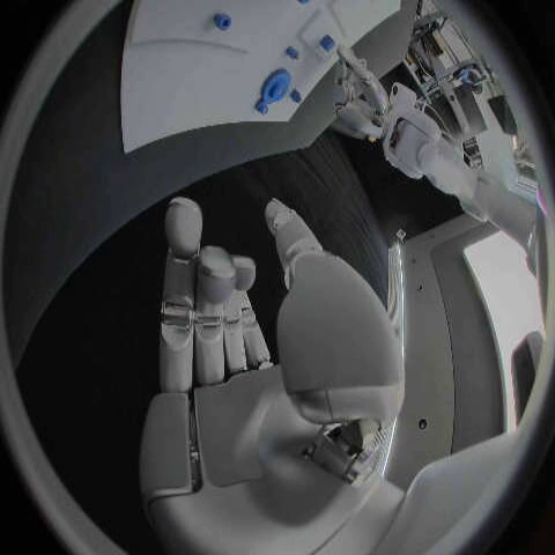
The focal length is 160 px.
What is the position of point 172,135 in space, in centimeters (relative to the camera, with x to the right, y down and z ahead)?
(-14.2, -16.0, 15.9)

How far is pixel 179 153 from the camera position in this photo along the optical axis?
196 millimetres

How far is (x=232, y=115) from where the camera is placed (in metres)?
0.206

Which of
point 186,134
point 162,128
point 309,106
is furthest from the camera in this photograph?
point 309,106

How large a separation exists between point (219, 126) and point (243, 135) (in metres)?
0.091

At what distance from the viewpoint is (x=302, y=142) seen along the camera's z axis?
0.589 meters

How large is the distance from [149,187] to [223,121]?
0.152 meters

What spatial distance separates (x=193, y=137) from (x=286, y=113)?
243mm

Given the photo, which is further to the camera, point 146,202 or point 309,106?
point 309,106

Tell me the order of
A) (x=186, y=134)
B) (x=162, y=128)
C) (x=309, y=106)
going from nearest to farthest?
(x=162, y=128), (x=186, y=134), (x=309, y=106)

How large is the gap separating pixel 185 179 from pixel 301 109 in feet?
1.114

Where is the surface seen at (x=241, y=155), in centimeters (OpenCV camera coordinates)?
(-8.3, -25.2, 35.4)

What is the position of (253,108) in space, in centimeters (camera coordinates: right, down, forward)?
(-3.6, -24.9, 22.2)

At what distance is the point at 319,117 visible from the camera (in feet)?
1.486

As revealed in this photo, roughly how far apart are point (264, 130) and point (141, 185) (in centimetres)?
29.2

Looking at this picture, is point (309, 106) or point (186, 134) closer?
point (186, 134)

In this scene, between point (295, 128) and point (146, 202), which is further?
point (295, 128)

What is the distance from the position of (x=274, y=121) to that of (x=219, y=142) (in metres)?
0.162

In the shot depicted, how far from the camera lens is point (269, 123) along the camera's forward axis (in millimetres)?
309

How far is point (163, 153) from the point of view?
0.169m

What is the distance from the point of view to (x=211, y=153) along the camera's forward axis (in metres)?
0.261

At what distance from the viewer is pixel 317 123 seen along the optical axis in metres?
0.488

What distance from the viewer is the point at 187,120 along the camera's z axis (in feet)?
0.500
